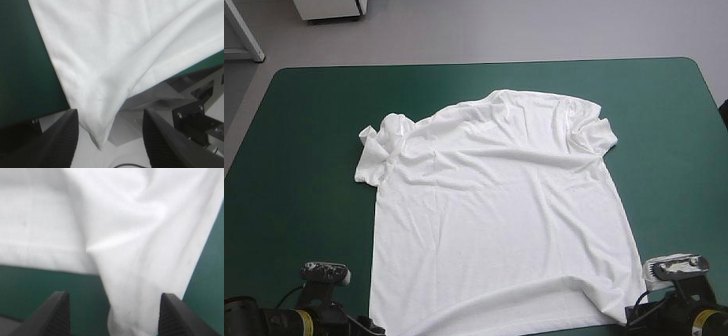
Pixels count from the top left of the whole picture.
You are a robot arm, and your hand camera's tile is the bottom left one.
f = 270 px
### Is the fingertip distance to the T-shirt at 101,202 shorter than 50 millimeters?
no

